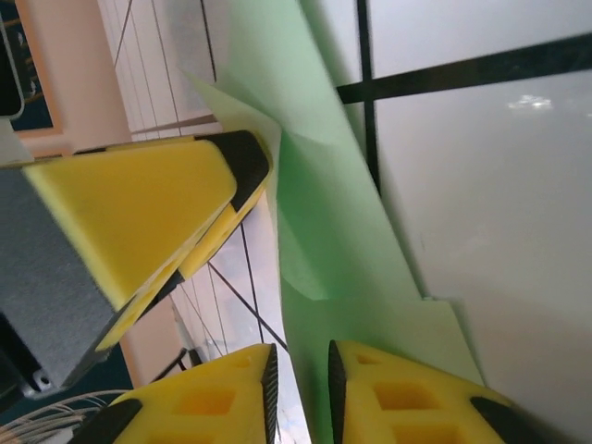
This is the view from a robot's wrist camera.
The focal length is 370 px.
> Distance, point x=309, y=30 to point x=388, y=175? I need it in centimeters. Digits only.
4.1
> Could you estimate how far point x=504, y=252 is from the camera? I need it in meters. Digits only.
0.056
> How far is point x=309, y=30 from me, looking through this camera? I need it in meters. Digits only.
0.086
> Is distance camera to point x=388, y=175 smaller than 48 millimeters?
no
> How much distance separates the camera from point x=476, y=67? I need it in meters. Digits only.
0.052
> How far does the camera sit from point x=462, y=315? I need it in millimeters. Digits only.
67
